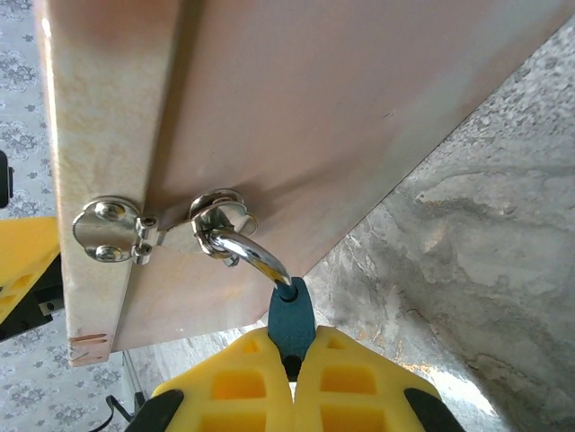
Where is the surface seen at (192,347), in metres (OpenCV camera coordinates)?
(-0.080, 0.110, 0.290)

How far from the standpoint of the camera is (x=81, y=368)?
0.655 metres

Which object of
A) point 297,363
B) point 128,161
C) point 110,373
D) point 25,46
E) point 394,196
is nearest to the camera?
point 128,161

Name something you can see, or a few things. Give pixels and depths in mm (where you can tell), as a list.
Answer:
- silver shackle [257,254]: 77 mm
- little blue-green padlock [291,310]: 89 mm
- shiny ring [216,214]

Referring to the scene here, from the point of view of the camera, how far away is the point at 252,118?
2.37 inches

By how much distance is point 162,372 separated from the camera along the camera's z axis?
1.285 feet

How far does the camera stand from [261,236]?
0.098m

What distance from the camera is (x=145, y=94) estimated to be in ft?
0.154

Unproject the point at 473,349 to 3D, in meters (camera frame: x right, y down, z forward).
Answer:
(0.045, 0.033, 0.085)

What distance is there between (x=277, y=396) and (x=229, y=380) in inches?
0.57

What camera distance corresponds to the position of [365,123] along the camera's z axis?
72mm

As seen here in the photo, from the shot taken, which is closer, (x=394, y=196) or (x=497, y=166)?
(x=497, y=166)

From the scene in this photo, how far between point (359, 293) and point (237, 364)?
0.057 m

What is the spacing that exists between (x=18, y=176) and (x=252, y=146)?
0.697 metres

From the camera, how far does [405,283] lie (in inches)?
4.03

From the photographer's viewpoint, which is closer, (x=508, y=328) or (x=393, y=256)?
(x=508, y=328)

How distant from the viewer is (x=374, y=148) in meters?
0.082

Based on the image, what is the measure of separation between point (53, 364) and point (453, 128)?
0.770 meters
